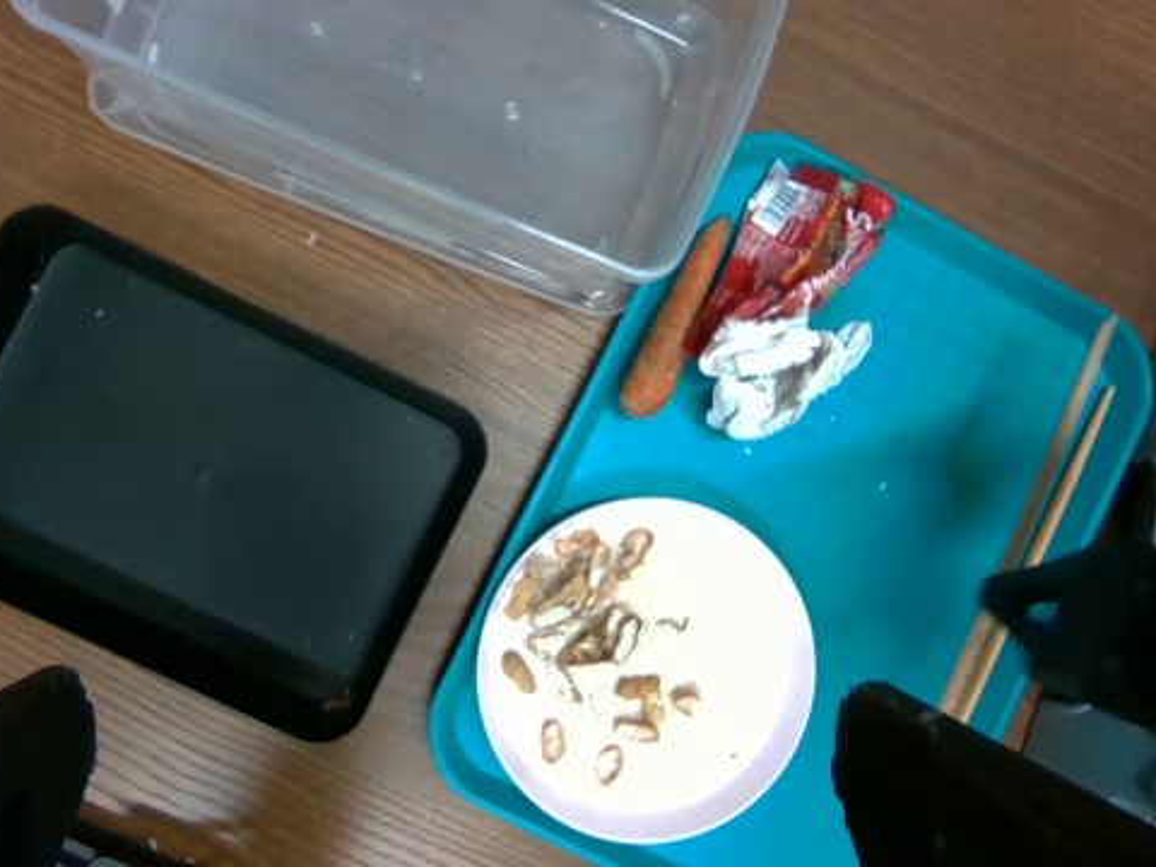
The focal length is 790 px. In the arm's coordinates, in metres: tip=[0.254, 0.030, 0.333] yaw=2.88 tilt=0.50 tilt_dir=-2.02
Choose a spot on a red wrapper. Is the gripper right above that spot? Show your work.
Red wrapper: pixel (815, 217)
Spot straight below the gripper: (402, 517)
Error right in the picture ~ 0.230 m
Error up in the picture ~ 0.170 m
Picture right, in the arm's axes = (cos(yaw), sin(yaw)) = (cos(2.88), sin(2.88)) = (-0.966, 0.259)
Picture up, in the arm's axes = (-sin(yaw), cos(yaw)) = (-0.259, -0.966)
Move = error right * picture right + error up * picture up = 0.230 * (-0.966, 0.259) + 0.170 * (-0.259, -0.966) = (-0.266, -0.105) m
Target = tip + move = (0.254, 0.030) + (-0.266, -0.105) = (-0.012, -0.075) m
Distance to move = sqrt((-0.266)**2 + (-0.105)**2) = 0.286 m
Lined up (within 0.02 m)? 0.286 >= 0.02, so no
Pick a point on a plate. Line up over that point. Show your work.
Plate: pixel (714, 579)
Spot straight below the gripper: (402, 517)
Error right in the picture ~ 0.172 m
Error up in the picture ~ -0.033 m
Picture right, in the arm's axes = (cos(yaw), sin(yaw)) = (cos(2.88), sin(2.88)) = (-0.966, 0.259)
Picture up, in the arm's axes = (-sin(yaw), cos(yaw)) = (-0.259, -0.966)
Move = error right * picture right + error up * picture up = 0.172 * (-0.966, 0.259) + (-0.033) * (-0.259, -0.966) = (-0.158, 0.076) m
Target = tip + move = (0.254, 0.030) + (-0.158, 0.076) = (0.096, 0.106) m
Distance to move = sqrt((-0.158)**2 + 0.076**2) = 0.175 m
Lined up to begin with (within 0.02 m)? 0.175 >= 0.02, so no
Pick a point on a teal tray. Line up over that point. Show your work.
Teal tray: pixel (880, 492)
Spot straight below the gripper: (402, 517)
Error right in the picture ~ 0.277 m
Error up in the picture ~ 0.015 m
Picture right, in the arm's axes = (cos(yaw), sin(yaw)) = (cos(2.88), sin(2.88)) = (-0.966, 0.259)
Picture up, in the arm's axes = (-sin(yaw), cos(yaw)) = (-0.259, -0.966)
Move = error right * picture right + error up * picture up = 0.277 * (-0.966, 0.259) + 0.015 * (-0.259, -0.966) = (-0.271, 0.057) m
Target = tip + move = (0.254, 0.030) + (-0.271, 0.057) = (-0.017, 0.087) m
Distance to move = sqrt((-0.271)**2 + 0.057**2) = 0.277 m
Lined up to begin with (within 0.02 m)? 0.277 >= 0.02, so no
